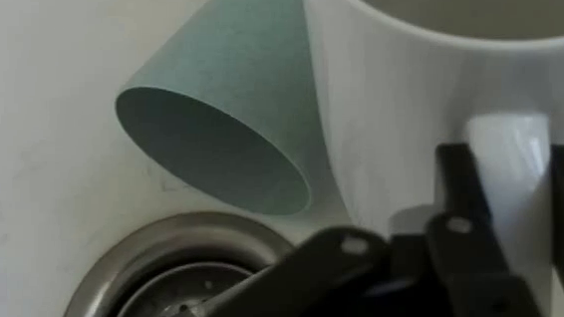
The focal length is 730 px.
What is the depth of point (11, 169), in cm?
33.2
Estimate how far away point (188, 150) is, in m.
0.307
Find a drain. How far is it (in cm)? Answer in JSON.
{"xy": [198, 251], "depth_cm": 31.7}
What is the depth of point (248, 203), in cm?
31.4
